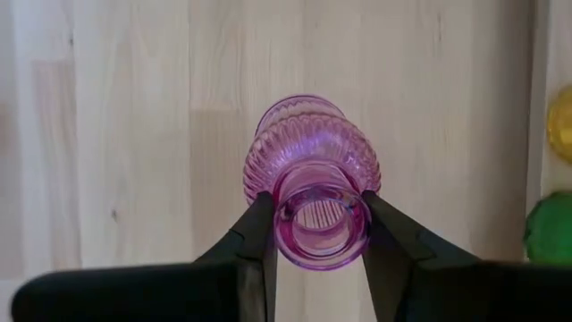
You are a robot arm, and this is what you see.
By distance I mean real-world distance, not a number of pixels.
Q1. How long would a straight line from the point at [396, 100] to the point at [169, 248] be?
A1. The vector from the point at [396, 100] to the point at [169, 248] has a length of 23 cm.

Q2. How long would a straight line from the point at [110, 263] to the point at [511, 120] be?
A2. The vector from the point at [110, 263] to the point at [511, 120] has a length of 36 cm.

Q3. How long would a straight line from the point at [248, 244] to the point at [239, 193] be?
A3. The vector from the point at [248, 244] to the point at [239, 193] has a length of 18 cm.

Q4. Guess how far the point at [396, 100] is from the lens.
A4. The point at [396, 100] appears at a camera distance of 24 cm.

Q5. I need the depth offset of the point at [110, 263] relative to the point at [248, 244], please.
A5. The range offset of the point at [110, 263] beyond the point at [248, 244] is 17 cm.

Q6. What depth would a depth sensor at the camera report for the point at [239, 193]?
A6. From where the picture was taken, the point at [239, 193] is about 24 cm away.

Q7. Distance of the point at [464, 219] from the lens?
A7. The point at [464, 219] sits 24 cm from the camera.

